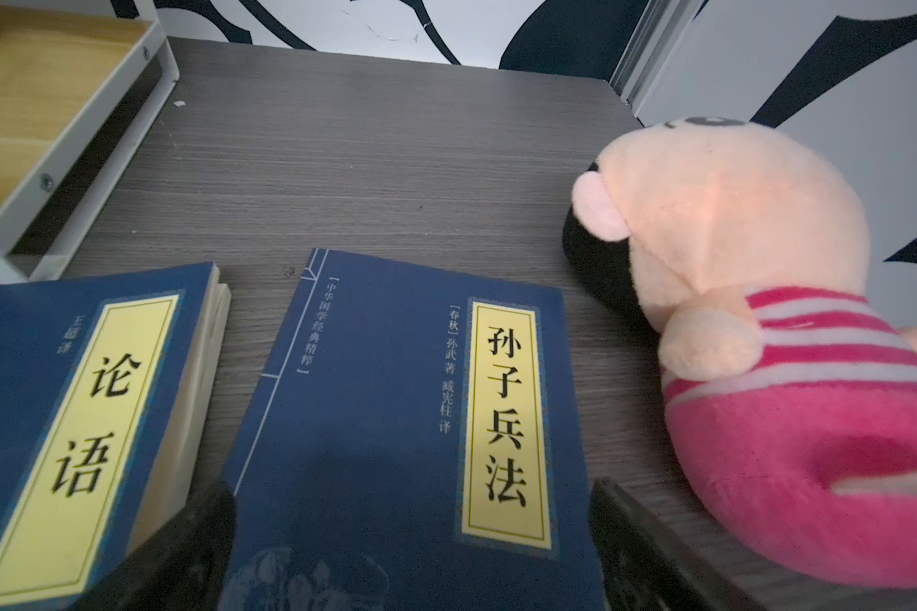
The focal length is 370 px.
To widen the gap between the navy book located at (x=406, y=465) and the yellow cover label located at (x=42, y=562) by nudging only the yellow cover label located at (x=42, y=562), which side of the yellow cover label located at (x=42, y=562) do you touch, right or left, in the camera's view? right
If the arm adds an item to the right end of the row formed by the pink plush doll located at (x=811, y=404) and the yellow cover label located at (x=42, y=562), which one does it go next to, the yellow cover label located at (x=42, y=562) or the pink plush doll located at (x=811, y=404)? the pink plush doll
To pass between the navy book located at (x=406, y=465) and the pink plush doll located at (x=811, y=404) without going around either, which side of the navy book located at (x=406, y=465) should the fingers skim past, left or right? right
